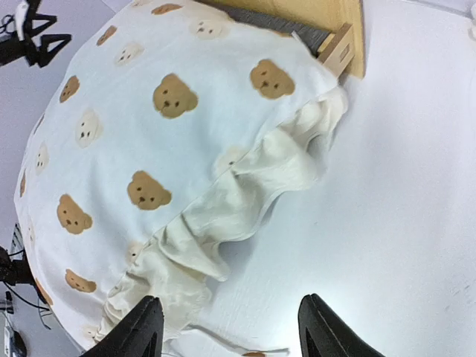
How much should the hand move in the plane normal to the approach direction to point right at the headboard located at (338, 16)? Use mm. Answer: right 115 millimeters, then up 145 millimeters
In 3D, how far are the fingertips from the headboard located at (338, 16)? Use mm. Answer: about 280 millimeters
